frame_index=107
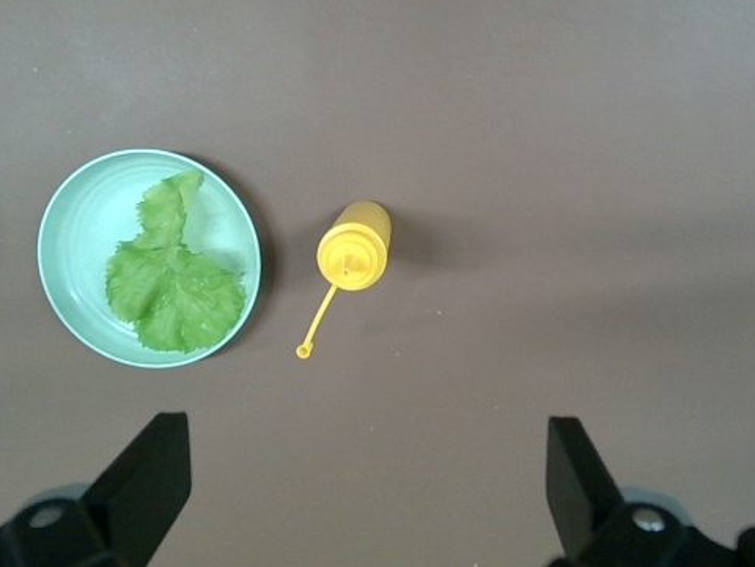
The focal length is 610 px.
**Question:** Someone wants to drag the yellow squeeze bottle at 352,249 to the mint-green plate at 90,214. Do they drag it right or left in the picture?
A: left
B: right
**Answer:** A

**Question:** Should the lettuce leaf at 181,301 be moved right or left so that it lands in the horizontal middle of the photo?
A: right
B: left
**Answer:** A

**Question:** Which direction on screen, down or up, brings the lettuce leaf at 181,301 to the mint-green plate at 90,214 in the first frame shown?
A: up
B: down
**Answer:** A

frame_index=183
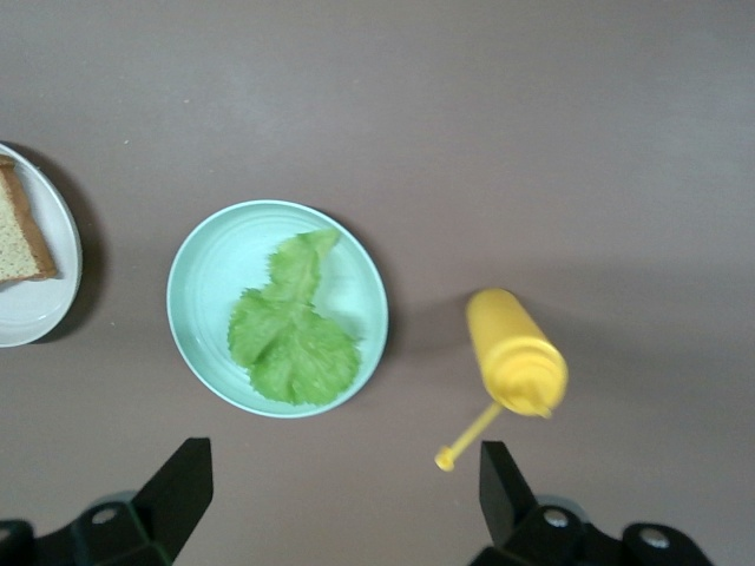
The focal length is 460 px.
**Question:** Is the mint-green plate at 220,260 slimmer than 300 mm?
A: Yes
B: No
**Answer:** A

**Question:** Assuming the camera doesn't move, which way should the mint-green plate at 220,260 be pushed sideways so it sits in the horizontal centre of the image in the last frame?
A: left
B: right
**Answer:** B

